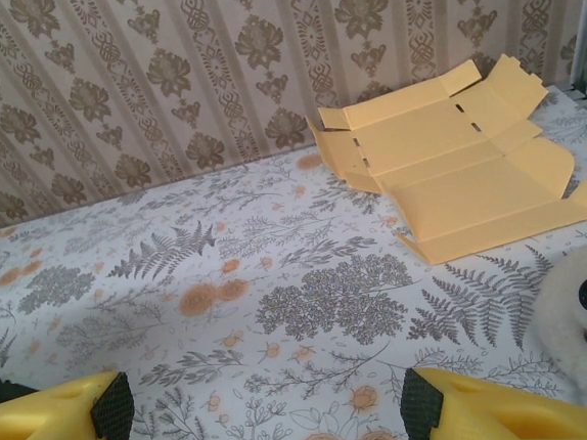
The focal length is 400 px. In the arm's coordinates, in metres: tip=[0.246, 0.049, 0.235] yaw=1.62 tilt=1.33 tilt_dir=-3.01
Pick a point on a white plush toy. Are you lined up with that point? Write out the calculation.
White plush toy: at (560, 305)
Where the gripper would land, going straight down: below the image
Offset right in the image ≈ 0.146 m
Offset up in the image ≈ 0.117 m
Image right, in the arm's axes = (cos(yaw), sin(yaw)) = (cos(1.62), sin(1.62)) = (-0.049, 0.999)
Image up, in the arm's axes = (-sin(yaw), cos(yaw)) = (-0.999, -0.049)
Move = offset right · image right + offset up · image up = 0.146 · (-0.049, 0.999) + 0.117 · (-0.999, -0.049) = (-0.124, 0.140) m
Goal = tip + move = (0.246, 0.049) + (-0.124, 0.140) = (0.122, 0.189) m
Length of the move = √((-0.124)² + 0.140²) = 0.187 m
Lined up (within 0.02 m)? 0.187 ≥ 0.02, so no
